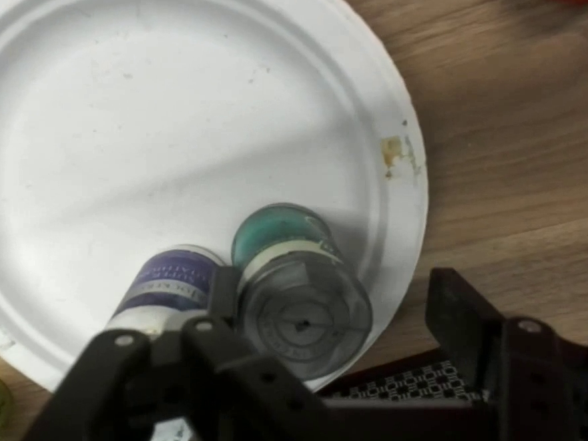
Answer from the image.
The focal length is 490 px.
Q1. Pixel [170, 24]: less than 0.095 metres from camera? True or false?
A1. False

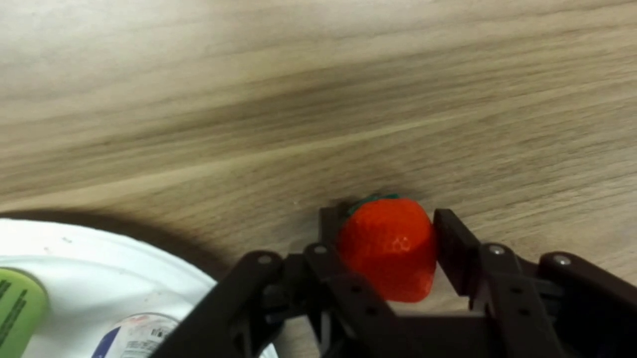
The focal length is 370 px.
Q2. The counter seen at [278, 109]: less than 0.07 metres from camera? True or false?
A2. False

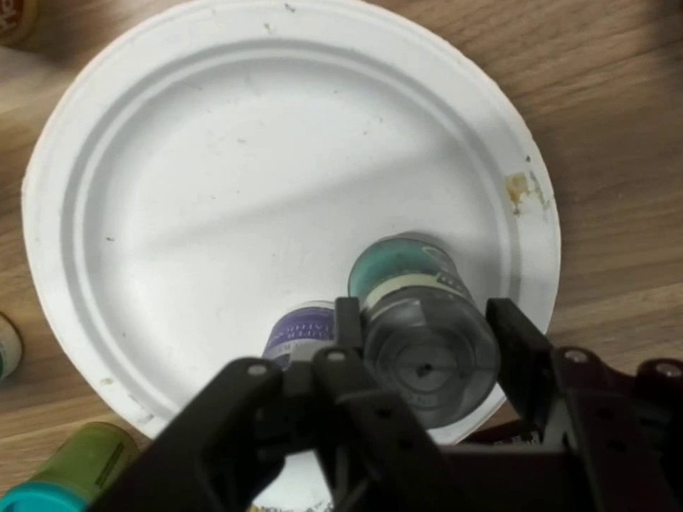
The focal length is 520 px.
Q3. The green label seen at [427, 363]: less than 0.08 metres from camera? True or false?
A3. False

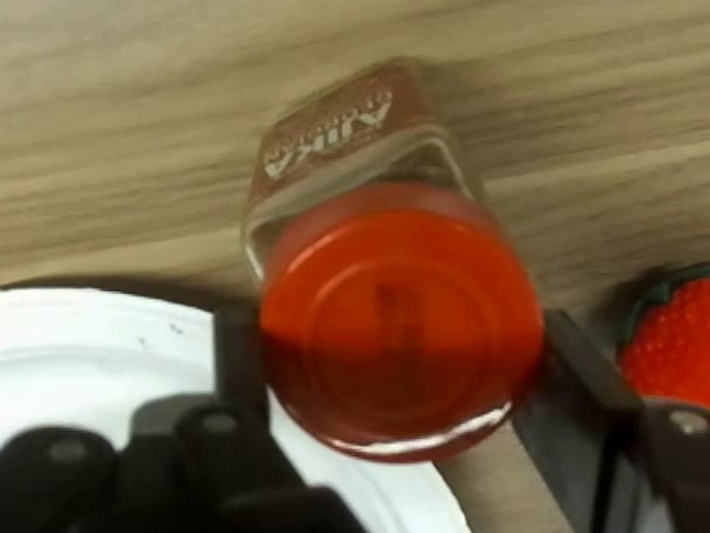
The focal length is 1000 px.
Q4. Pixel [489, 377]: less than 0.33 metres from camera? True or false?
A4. True

